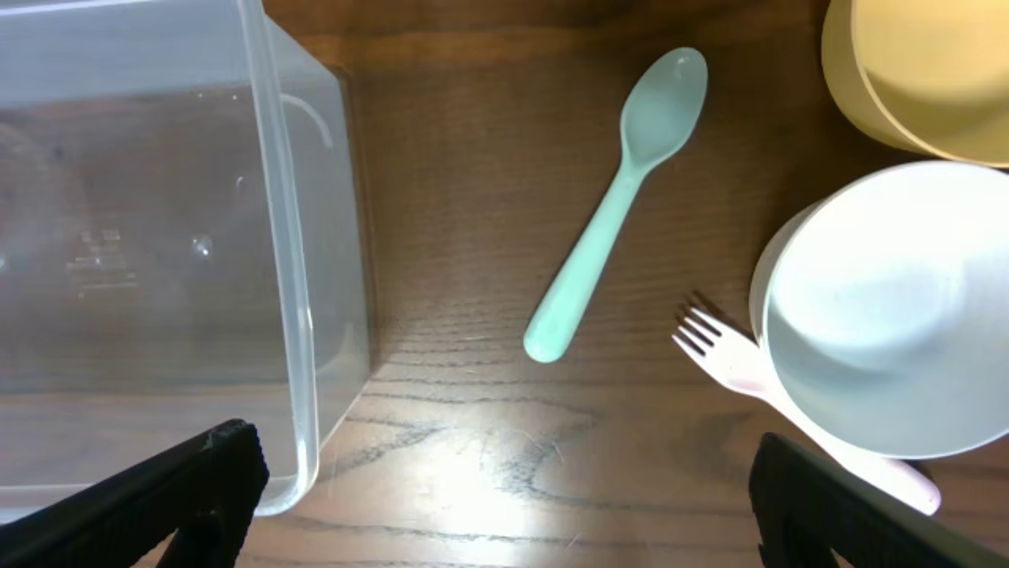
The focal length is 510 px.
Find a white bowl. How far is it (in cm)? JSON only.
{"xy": [880, 284], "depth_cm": 24.3}
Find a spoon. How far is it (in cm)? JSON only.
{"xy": [664, 103], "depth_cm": 23.3}
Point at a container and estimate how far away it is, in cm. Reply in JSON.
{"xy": [183, 324], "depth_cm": 27.8}
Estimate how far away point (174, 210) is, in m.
0.269
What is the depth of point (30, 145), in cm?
27.1
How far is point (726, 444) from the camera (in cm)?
26.2
